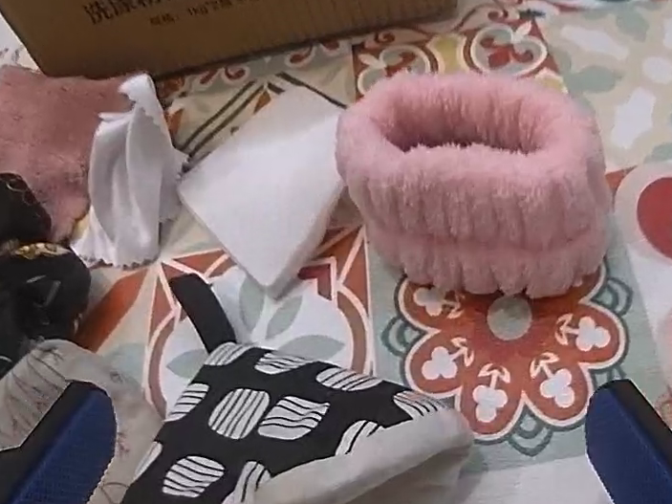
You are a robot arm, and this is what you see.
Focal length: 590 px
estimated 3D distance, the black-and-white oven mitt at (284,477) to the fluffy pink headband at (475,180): 9.2cm
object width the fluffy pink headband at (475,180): 8.0cm
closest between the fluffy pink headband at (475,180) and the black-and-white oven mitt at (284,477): The black-and-white oven mitt
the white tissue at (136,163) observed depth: 23.4cm
